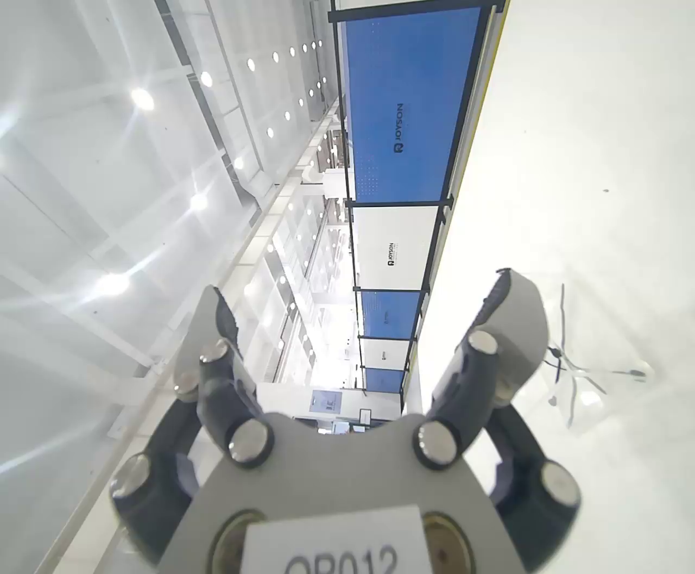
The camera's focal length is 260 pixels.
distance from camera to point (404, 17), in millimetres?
1547
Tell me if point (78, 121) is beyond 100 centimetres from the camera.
Yes
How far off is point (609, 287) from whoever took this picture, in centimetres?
16
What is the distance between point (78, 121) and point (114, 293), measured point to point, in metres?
2.44
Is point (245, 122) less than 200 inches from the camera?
No
